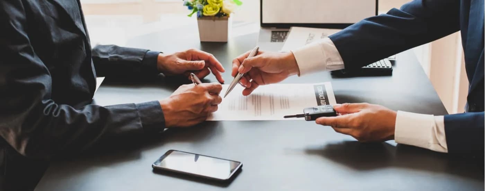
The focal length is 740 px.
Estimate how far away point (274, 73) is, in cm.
153.0
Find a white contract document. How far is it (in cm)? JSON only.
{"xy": [272, 101], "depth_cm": 145.2}
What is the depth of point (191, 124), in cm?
135.2
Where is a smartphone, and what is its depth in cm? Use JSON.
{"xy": [197, 165], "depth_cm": 122.2}
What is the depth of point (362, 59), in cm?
153.2
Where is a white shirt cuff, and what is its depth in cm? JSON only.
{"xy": [318, 57], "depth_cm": 154.0}
